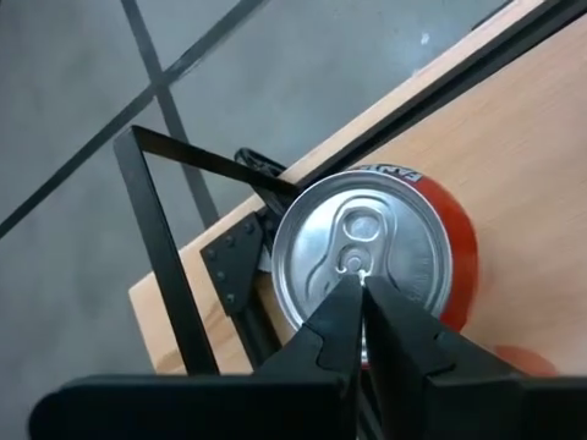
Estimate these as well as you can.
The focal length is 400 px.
<question>How far does the camera sit from the red can located at x=371, y=259? Use a full sentence.</question>
<answer>Measured from the camera, the red can located at x=371, y=259 is 11.1 centimetres away.</answer>
<question>Given the point at x=253, y=221 and the point at x=435, y=130, return the one farther from the camera. Use a full sentence.</question>
<answer>Ranking the point at x=253, y=221 and the point at x=435, y=130 by depth, the farther comes out as the point at x=253, y=221.</answer>
<question>What's nearer the camera in this picture, the point at x=275, y=67 or the point at x=47, y=110? Use a full sentence.</question>
<answer>Between the point at x=275, y=67 and the point at x=47, y=110, the one more in the foreground is the point at x=275, y=67.</answer>
